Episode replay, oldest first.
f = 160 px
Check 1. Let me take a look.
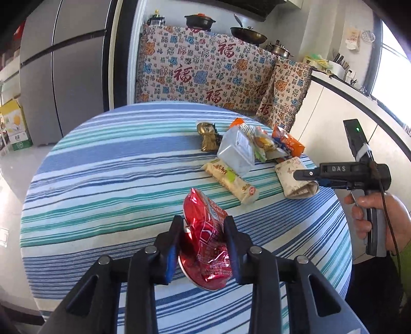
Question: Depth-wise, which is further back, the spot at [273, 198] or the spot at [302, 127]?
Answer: the spot at [302, 127]

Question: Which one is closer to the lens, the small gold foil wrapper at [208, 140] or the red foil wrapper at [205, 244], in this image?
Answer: the red foil wrapper

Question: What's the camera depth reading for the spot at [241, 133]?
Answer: 28.5cm

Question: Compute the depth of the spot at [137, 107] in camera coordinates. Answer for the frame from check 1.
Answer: 39.3cm

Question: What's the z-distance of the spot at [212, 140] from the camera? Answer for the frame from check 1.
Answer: 30.0cm

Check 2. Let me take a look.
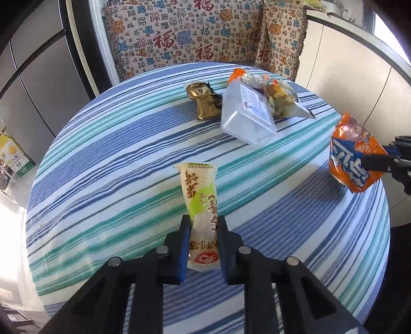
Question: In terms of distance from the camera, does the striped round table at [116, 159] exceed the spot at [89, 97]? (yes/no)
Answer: no

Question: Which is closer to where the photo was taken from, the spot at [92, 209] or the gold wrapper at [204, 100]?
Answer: the spot at [92, 209]

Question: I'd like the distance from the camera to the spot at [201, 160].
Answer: 17.2cm

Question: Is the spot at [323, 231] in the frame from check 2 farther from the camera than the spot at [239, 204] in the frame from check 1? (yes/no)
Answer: no

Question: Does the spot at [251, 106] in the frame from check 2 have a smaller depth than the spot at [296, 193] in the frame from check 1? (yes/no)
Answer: yes

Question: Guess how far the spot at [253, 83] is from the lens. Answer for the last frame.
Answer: 24.2cm

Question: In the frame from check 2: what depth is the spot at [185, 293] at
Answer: 10.2cm

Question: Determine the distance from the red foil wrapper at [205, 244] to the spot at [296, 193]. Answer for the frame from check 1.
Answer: 22.1cm

